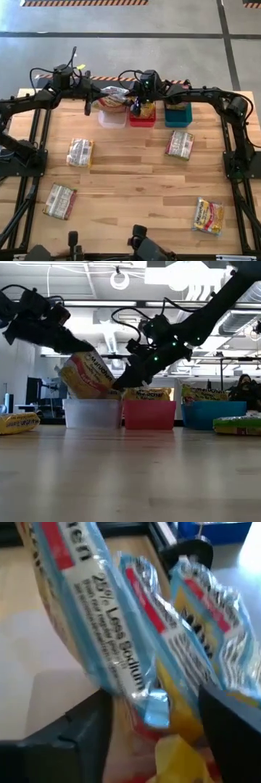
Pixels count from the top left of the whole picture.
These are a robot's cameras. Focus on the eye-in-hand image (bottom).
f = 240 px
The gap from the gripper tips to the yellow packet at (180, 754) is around 0.03 meters.
